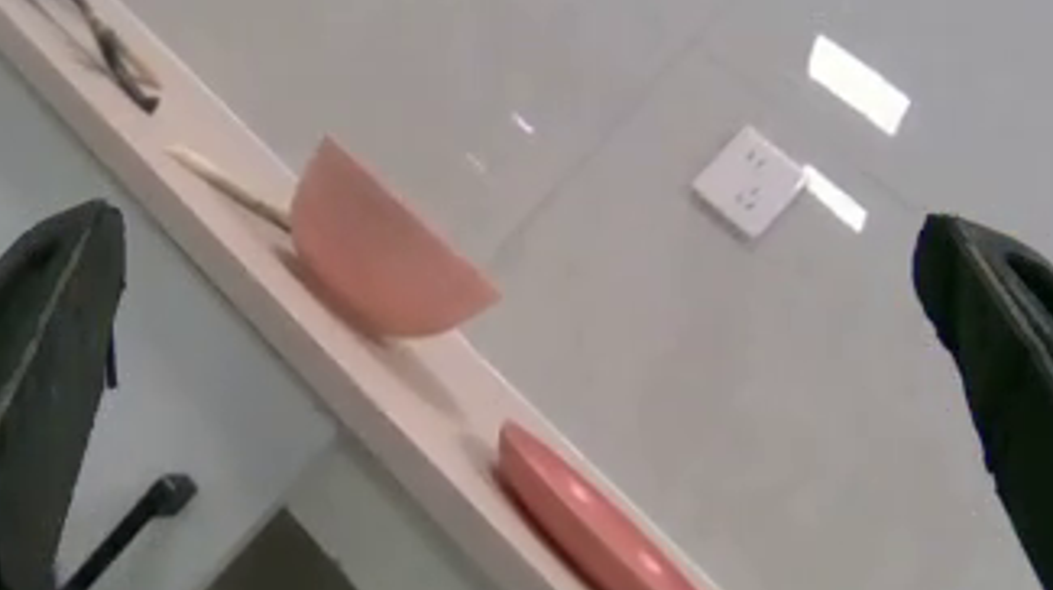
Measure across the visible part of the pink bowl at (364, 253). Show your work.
Physical size: about 12.2 cm
Edge pixels: (296, 191), (447, 328)
Apparent size = sqrt((447 - 296)^2 + (328 - 191)^2) = 204 px
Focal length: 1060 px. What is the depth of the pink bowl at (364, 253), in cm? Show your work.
Depth = focal length * physical size / apparent size = 1060 * 12.2 / 204 = 63.4 cm
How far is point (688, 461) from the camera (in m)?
1.016
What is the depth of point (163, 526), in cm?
53.2
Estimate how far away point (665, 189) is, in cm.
106.6
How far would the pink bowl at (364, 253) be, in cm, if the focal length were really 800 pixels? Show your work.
Depth = focal length * physical size / apparent size = 800 * 12.2 / 204 = 47.8 cm
